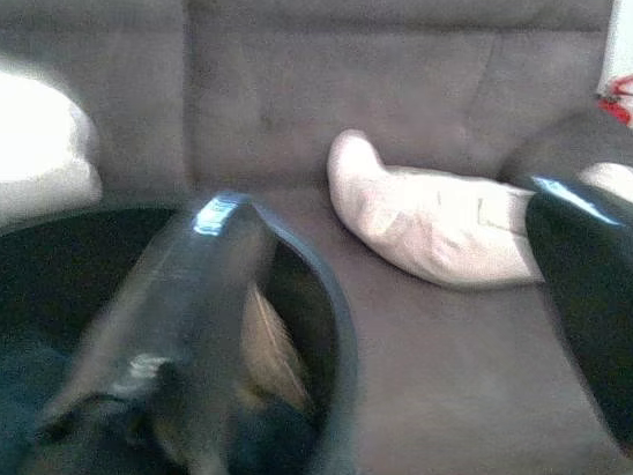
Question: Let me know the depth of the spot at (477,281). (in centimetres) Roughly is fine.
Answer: 69

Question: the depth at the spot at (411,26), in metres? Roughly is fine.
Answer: 0.91

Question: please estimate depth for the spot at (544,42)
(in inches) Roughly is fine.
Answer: 37

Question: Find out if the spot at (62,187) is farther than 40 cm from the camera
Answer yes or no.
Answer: Yes

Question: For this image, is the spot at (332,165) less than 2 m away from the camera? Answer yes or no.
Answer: Yes

